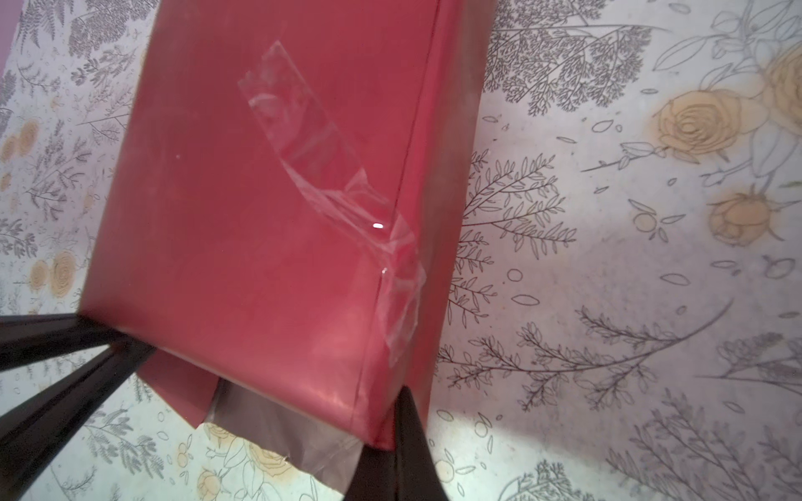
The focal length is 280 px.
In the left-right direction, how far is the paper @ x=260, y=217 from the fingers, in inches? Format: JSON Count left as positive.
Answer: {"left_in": 1.7}
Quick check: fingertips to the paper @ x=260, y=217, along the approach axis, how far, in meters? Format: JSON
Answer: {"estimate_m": 0.024}
